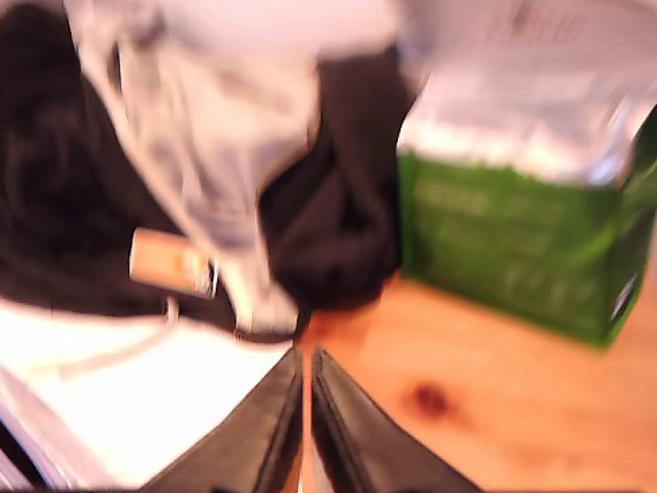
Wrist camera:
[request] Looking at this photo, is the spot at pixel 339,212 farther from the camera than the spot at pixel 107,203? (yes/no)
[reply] No
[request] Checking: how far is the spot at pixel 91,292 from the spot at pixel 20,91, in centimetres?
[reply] About 24.2cm, straight-line.
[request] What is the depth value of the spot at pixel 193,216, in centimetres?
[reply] I'd say 57.6cm.
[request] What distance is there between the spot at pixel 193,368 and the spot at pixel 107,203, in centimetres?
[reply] Around 23.3cm, point to point.
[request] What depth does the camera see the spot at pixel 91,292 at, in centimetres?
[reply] 53.9cm, roughly.
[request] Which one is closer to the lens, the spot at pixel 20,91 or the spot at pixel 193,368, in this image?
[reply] The nearer one is the spot at pixel 193,368.
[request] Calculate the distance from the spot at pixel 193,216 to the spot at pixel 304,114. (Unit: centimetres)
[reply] About 14.3cm, straight-line.
